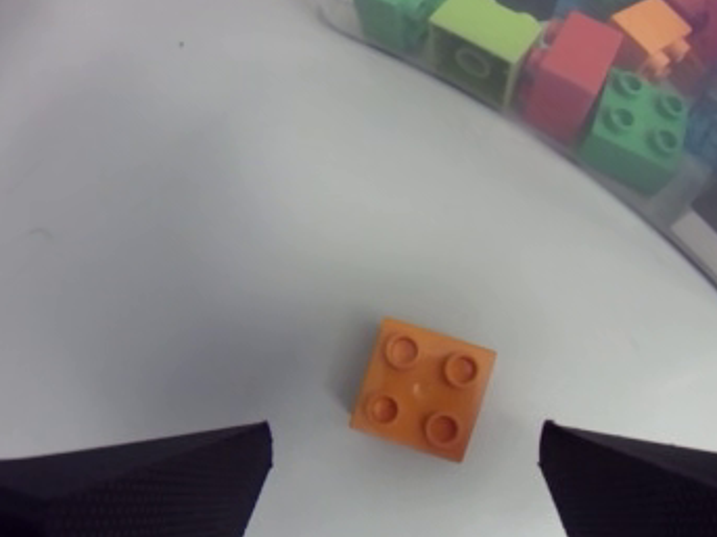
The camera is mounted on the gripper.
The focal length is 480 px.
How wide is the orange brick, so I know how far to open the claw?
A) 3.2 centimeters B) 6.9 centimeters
A) 3.2 centimeters

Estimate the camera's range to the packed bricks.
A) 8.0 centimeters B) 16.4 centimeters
A) 8.0 centimeters

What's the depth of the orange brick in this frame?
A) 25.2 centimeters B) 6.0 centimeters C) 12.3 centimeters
C) 12.3 centimeters

